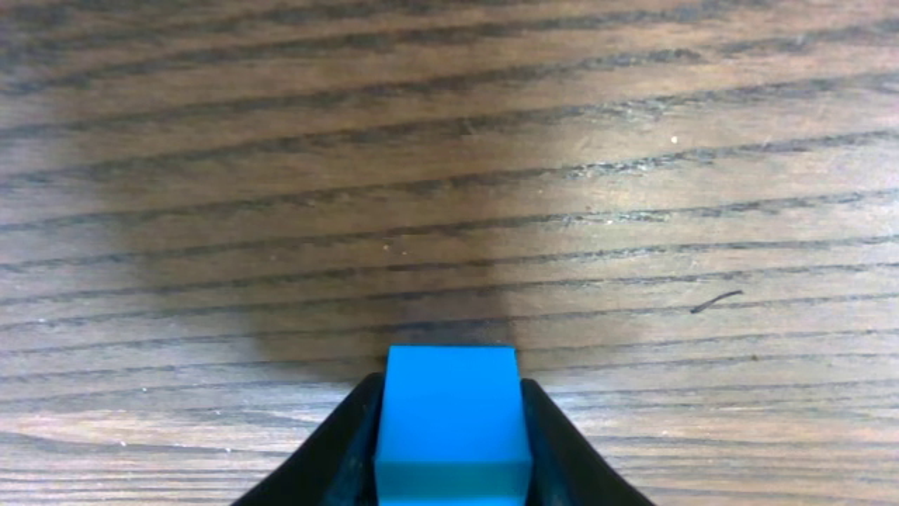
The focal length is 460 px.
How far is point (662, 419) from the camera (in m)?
0.111
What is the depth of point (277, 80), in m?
0.067
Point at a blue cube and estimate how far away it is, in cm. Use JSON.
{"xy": [454, 449], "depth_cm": 7.3}
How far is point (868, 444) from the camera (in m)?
0.119
